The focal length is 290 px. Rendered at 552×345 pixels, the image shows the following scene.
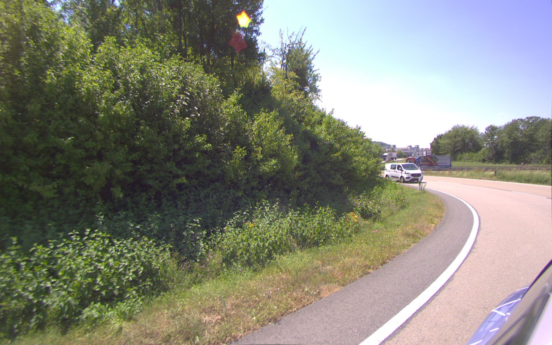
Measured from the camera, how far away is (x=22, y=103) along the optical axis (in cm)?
483

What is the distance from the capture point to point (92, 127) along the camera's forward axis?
5.42m

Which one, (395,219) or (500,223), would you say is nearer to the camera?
(500,223)

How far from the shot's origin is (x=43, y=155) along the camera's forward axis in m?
5.82

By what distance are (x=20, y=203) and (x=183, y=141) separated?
299 centimetres

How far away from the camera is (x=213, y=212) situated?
6.49 metres

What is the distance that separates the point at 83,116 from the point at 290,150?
5390mm

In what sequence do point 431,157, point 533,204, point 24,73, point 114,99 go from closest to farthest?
point 24,73
point 114,99
point 533,204
point 431,157

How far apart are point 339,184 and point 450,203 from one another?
5.19 metres

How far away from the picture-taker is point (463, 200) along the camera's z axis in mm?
14024

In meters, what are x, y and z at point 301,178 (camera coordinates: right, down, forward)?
(1.04, 0.32, 10.21)

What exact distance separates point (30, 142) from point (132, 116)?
173cm

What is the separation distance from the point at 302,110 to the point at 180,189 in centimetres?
1108

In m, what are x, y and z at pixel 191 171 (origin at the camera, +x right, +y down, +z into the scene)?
(-1.90, 0.05, 6.73)

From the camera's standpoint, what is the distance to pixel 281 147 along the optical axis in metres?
8.71

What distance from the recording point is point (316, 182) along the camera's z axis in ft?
35.7

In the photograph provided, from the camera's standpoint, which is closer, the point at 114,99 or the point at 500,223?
the point at 114,99

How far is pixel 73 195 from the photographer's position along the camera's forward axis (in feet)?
17.0

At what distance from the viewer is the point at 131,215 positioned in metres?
5.32

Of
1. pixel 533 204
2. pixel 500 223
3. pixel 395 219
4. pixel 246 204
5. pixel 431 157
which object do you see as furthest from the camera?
pixel 431 157

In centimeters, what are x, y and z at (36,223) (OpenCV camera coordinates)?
(-397, 88, 482)

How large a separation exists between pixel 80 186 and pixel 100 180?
0.35 m

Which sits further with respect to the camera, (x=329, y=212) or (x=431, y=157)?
(x=431, y=157)
